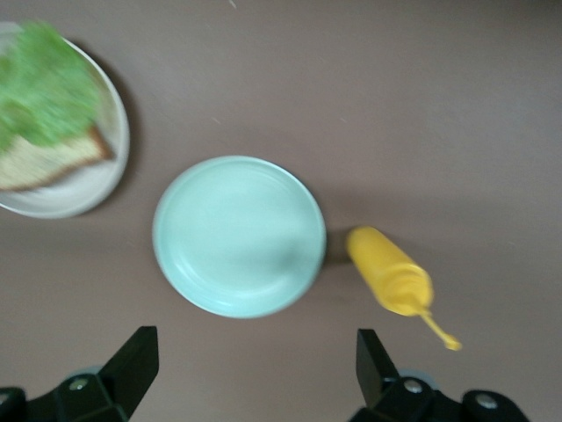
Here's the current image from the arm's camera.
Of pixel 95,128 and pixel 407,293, pixel 95,128 is lower.
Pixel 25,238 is 0 mm above the table.
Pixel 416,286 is 154 mm above the table.
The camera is 412 mm above the table.
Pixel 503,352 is 0 mm above the table.
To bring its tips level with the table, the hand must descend 265 mm.
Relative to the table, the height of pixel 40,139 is 33 mm.
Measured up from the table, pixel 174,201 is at 19 mm.
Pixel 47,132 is 44 mm above the table.
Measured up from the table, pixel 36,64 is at 40 mm.
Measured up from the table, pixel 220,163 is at 17 mm.
